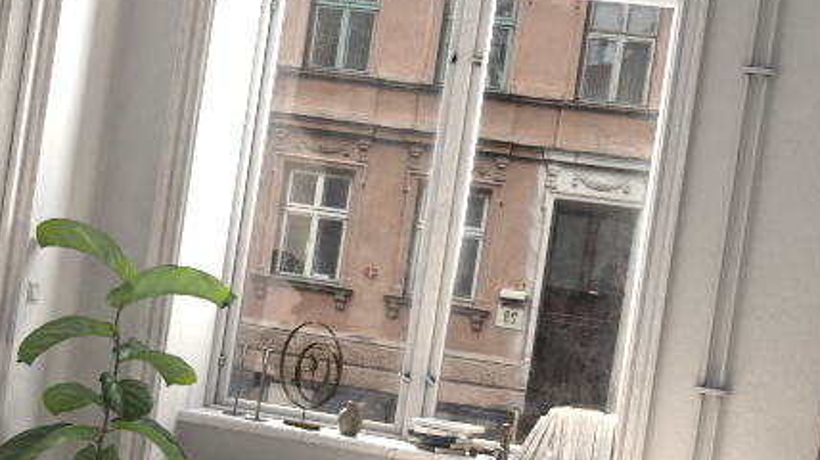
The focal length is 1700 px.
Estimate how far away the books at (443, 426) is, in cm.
668.2
